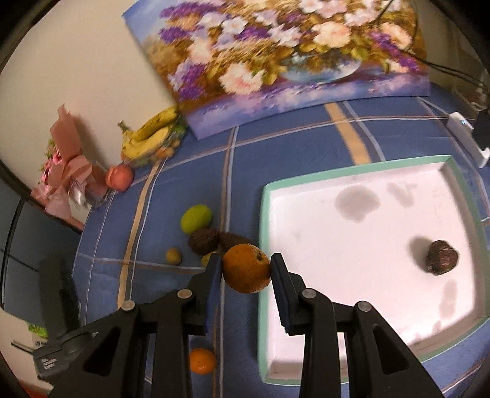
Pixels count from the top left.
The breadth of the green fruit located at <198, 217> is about 3.3 centimeters.
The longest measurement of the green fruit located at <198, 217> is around 5.0 centimeters.
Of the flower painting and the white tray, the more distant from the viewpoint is the flower painting.
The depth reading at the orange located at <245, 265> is 11.0 centimeters.
